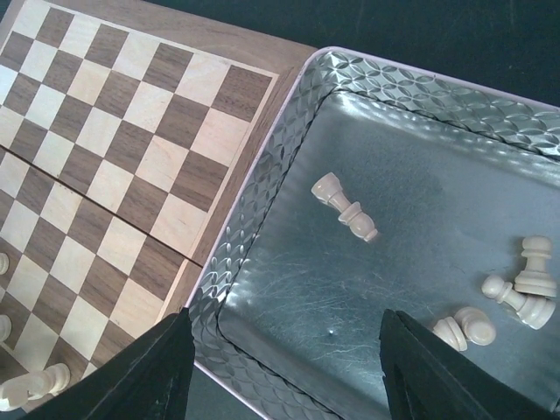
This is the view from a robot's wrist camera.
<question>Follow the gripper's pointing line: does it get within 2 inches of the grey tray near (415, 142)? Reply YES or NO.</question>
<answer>NO</answer>
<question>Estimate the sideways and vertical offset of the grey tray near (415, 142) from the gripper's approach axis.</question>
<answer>0.073 metres to the right and 0.023 metres up</answer>
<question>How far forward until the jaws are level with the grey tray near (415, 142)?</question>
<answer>around 0.119 metres</answer>
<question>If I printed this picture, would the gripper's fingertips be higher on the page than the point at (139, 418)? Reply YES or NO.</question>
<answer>YES</answer>
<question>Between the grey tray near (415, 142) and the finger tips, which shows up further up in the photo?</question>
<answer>the grey tray near (415, 142)</answer>
